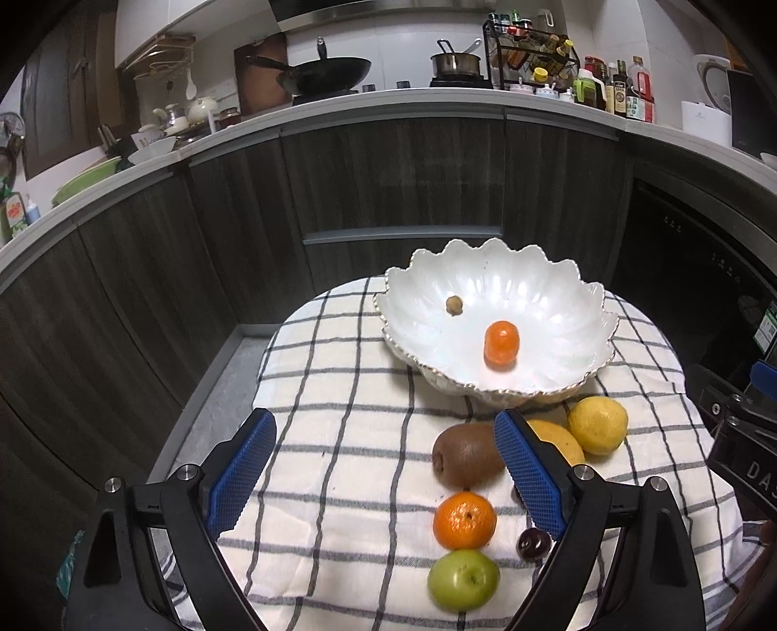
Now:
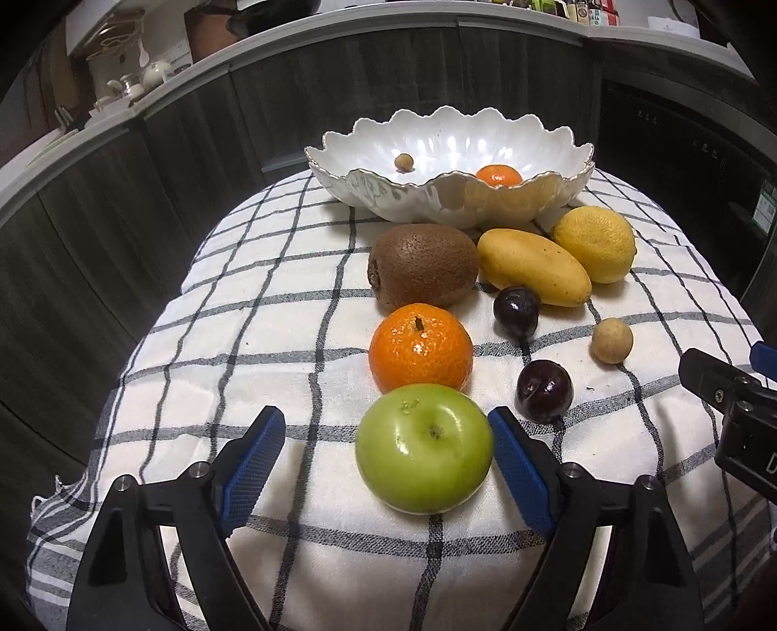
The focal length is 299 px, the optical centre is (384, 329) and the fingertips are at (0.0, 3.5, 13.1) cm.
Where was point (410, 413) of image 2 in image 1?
[462, 571]
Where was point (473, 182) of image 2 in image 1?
[517, 393]
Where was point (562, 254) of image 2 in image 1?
[569, 444]
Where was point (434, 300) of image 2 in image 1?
[476, 483]
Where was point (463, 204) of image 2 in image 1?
[507, 400]
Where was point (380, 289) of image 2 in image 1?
[441, 473]
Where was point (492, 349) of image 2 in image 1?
[508, 511]
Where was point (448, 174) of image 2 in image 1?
[500, 388]
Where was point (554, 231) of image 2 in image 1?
[570, 415]
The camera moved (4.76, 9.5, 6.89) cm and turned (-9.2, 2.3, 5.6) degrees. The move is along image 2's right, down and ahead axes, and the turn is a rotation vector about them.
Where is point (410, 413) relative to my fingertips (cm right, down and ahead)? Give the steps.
Match in image 1: (462, 571)
Lens distortion: too large to triangulate
Depth by eye ≈ 9.1 cm
Right of the camera = (x - centre x) · depth / focal length = (410 - 384) · 9.1 / 299 = 0.8 cm
Down from the camera = (y - centre y) · depth / focal length = (413 - 329) · 9.1 / 299 = 2.6 cm
Offset = (right, down, depth) - fingertips = (0.8, 2.6, 9.1) - (0.0, 3.5, 13.1) = (0.8, -0.9, -4.0) cm
Between the fingers? no
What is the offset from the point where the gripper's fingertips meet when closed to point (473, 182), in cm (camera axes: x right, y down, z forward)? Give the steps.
Match in image 1: (517, 393)
Lens distortion: too large to triangulate
Depth by eye ≈ 15.7 cm
Right of the camera ≈ 5.3 cm
Down from the camera ≈ -8.8 cm
Offset = (right, down, depth) - fingertips = (5.3, -8.8, 15.7) - (0.0, 3.5, 13.1) = (5.3, -12.3, 2.6) cm
Between the fingers? no
